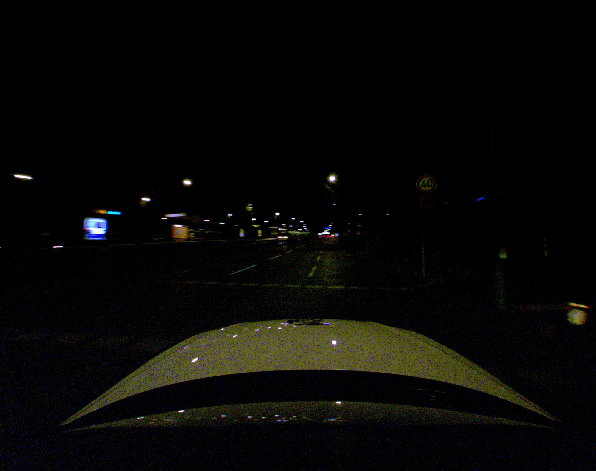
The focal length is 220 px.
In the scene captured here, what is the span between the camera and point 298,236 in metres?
74.2

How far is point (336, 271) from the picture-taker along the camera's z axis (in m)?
9.72

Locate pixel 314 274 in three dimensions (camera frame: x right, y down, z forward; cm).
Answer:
(48, 159, 888)

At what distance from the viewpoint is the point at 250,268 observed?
35.7 ft

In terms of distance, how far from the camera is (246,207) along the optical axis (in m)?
66.2

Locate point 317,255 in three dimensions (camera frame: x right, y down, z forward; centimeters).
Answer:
(126, 170, 1829)

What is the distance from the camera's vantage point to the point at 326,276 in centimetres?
851

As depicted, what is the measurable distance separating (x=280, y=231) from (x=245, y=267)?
49409 mm

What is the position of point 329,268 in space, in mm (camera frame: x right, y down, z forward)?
(1331, 1645, 10889)

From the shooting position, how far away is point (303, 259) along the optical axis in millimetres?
14613

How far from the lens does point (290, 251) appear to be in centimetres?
2230

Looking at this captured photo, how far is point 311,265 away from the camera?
11898mm

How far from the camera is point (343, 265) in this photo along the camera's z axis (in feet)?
38.0

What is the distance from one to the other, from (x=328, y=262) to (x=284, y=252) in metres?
8.49
